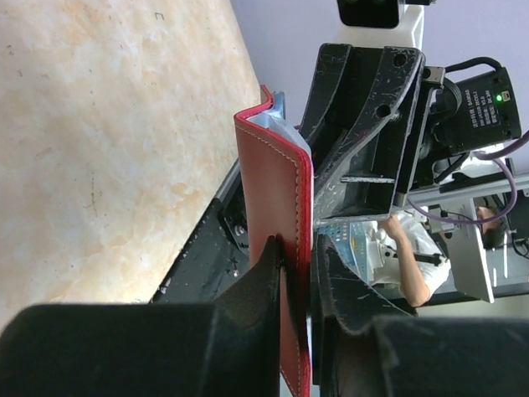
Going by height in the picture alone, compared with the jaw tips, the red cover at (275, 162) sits higher.
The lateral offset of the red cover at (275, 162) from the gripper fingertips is 0.9 cm to the left.
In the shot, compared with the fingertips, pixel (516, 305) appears lower.
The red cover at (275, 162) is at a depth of 11.9 cm.
